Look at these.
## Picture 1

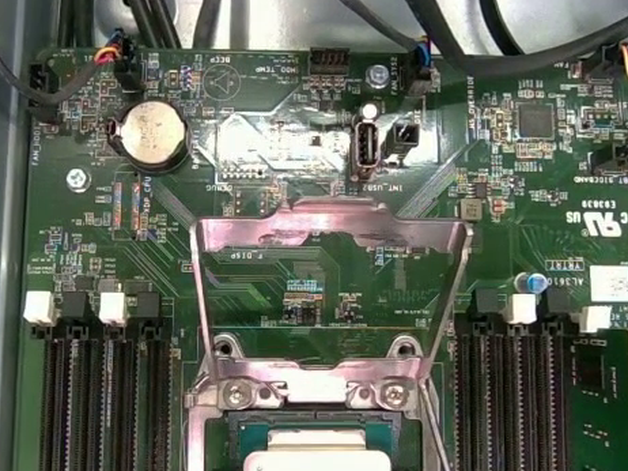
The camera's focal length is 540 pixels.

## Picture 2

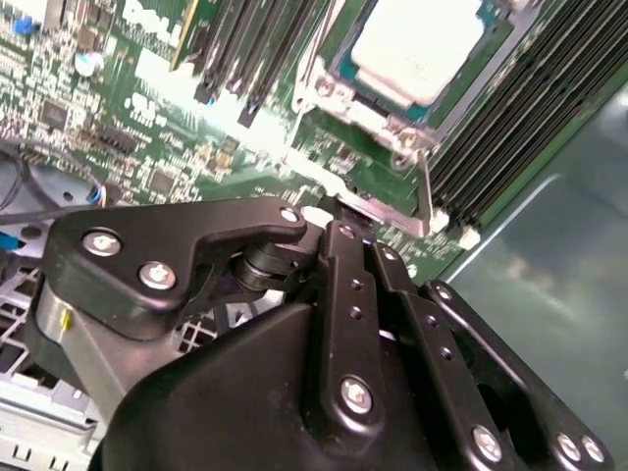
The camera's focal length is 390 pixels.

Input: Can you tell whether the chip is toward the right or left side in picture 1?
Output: right
